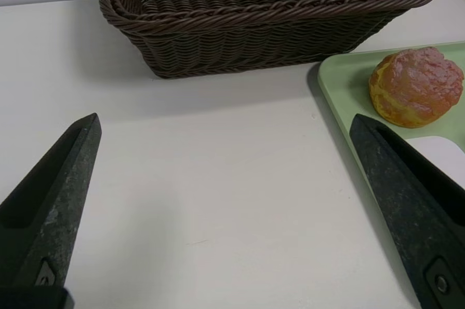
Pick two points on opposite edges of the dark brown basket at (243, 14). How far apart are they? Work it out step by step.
Real size ≈ 25.8 cm
Edges: (103, 13), (402, 13)
Size in pixels = 402 − 103 = 299 px
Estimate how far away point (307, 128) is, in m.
0.319
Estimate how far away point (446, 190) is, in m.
0.083
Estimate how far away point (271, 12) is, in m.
0.260
